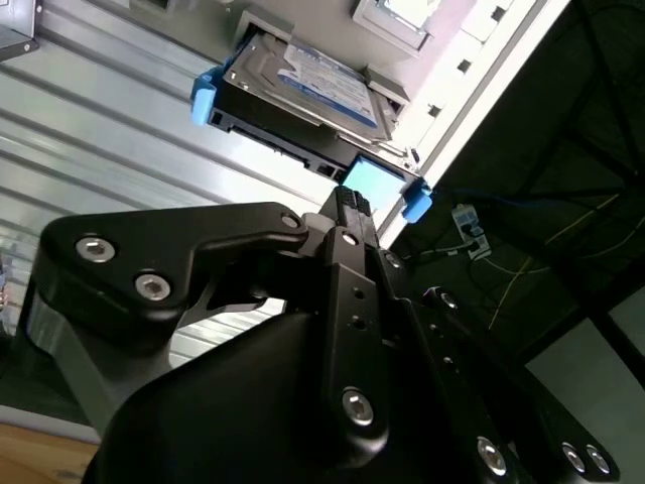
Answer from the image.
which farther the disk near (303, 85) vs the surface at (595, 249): the surface at (595, 249)
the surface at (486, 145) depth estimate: 48 inches
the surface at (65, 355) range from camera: 3 inches
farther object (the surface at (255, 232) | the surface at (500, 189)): the surface at (500, 189)
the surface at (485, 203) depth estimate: 52 inches
